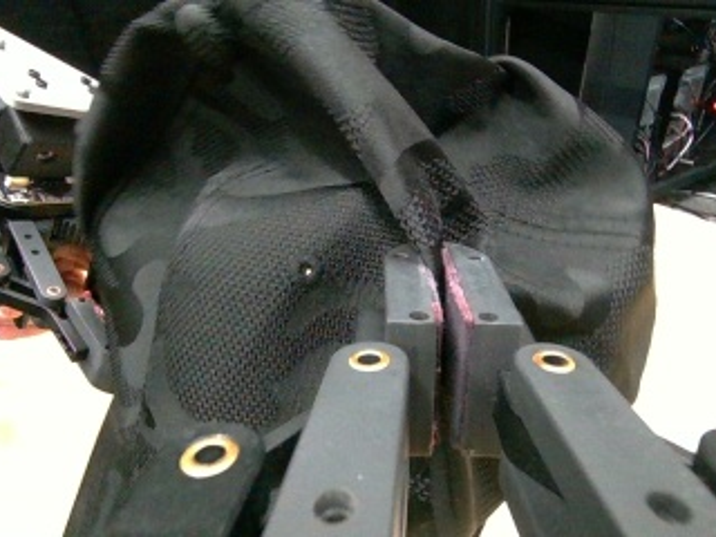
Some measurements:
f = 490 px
Query: does the fabric at (258, 224) exceed 7 centimeters in distance from the camera
Result: yep
Query: does the spot at (390, 361) exceed 14 centimeters in distance from the camera
Result: nope
Query: does the spot at (714, 72) exceed 500 centimeters in distance from the camera
Result: nope
Query: does the spot at (54, 444) exceed 60 centimeters in distance from the camera
Result: nope
